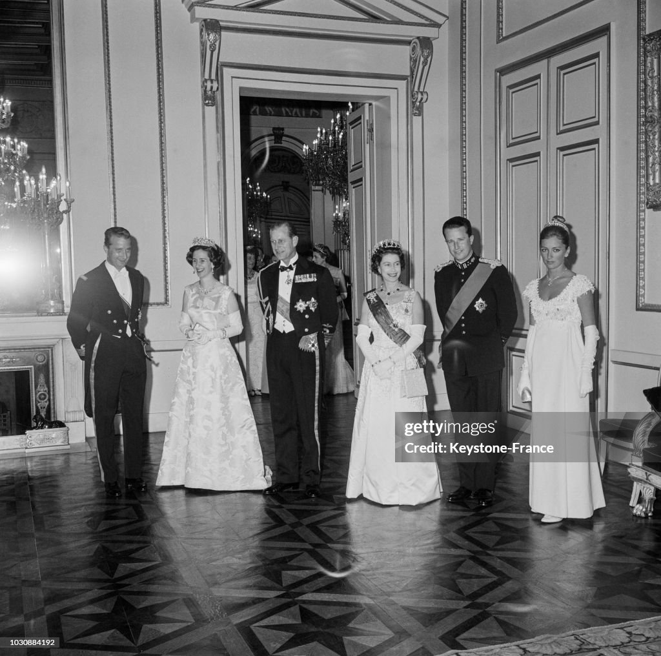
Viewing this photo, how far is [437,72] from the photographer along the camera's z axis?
6.12 meters

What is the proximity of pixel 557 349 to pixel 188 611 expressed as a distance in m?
1.98

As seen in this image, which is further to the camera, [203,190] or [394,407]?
[203,190]

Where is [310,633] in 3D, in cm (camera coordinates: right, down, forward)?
(-6, 96, 244)

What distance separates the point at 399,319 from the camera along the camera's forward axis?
3.73 metres

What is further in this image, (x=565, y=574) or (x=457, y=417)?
(x=457, y=417)

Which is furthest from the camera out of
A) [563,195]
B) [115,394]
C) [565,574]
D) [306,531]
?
[563,195]

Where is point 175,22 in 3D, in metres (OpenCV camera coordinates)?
(-1.11, -2.18, 5.55)

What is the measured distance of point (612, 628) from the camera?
7.98ft

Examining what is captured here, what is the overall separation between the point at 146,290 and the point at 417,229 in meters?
2.16

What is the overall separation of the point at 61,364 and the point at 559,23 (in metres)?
3.97

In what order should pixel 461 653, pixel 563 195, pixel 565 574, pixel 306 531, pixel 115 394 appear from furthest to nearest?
pixel 563 195
pixel 115 394
pixel 306 531
pixel 565 574
pixel 461 653

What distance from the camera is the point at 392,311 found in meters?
3.74

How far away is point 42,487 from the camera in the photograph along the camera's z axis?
4.26 m

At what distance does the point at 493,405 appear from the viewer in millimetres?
3809

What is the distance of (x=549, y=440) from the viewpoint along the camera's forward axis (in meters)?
3.54

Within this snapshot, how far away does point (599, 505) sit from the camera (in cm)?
362

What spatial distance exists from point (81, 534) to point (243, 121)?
9.00 meters

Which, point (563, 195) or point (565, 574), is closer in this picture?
point (565, 574)

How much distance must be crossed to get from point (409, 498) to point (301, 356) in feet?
2.91

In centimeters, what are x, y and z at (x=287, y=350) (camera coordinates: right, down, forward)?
(-22, 12, 396)

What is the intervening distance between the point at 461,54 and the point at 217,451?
3643 millimetres

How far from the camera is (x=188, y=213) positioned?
18.4 ft
